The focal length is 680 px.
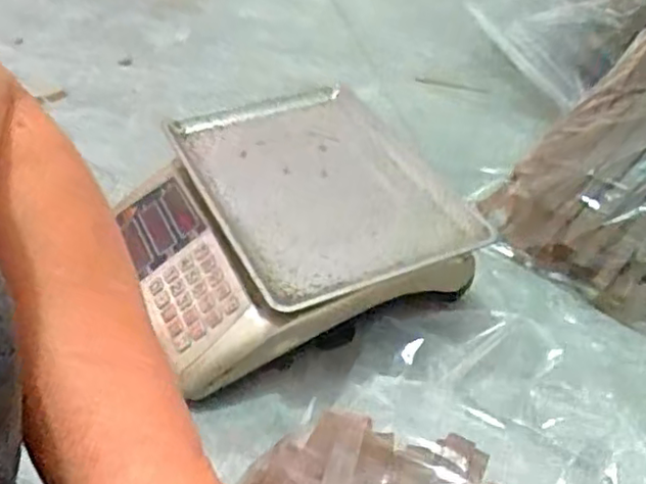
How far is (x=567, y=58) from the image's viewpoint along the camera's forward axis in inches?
43.58

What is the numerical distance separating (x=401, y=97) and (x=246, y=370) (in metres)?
0.626

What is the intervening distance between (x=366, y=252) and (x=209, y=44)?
634mm

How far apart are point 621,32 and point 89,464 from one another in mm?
948

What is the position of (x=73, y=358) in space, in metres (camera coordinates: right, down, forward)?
(-0.097, 0.045, 0.263)

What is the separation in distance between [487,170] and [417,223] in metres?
0.476

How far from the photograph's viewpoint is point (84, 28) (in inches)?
53.43

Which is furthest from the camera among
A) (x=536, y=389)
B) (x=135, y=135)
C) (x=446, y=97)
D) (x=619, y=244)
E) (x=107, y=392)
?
(x=446, y=97)

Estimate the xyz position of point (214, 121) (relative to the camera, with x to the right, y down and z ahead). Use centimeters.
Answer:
(-13.0, -14.5, 81.5)

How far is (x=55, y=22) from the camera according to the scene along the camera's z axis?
4.613ft

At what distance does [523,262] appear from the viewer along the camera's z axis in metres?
0.807

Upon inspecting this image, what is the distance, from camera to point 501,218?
0.841m

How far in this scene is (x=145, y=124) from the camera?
3.307 ft

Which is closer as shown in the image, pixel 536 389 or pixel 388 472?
pixel 388 472

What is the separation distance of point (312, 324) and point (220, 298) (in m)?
0.097

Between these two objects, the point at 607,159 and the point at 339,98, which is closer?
the point at 607,159

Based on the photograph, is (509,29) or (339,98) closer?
(339,98)

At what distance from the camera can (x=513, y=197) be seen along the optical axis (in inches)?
32.08

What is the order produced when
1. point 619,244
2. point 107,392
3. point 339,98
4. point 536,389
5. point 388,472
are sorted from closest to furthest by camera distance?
point 107,392, point 388,472, point 536,389, point 619,244, point 339,98

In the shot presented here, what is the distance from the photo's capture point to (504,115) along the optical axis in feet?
3.664

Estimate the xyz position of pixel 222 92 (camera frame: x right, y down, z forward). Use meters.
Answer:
(-0.159, -0.236, 1.076)

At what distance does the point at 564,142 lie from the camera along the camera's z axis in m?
0.802

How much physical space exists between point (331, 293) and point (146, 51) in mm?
811
